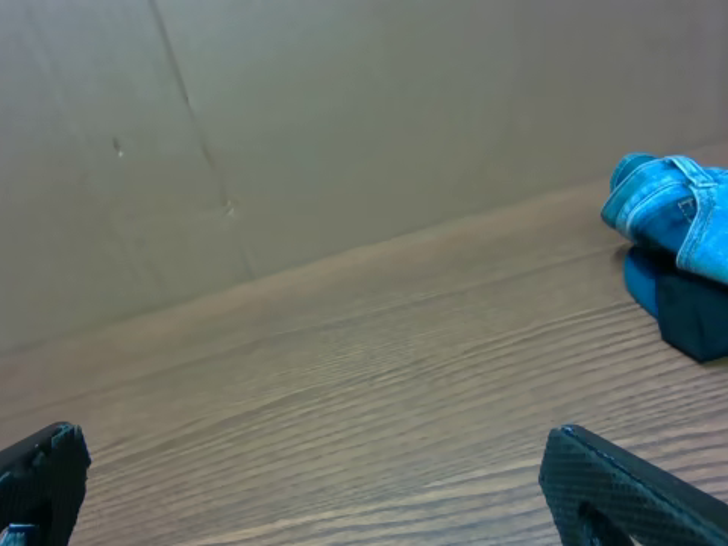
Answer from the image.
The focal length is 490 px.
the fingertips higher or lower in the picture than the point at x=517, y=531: Higher.
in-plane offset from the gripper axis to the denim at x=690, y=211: Right by 0.253 m; down by 0.029 m.
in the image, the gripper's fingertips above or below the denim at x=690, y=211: Below.
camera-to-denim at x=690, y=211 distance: 0.329 m.
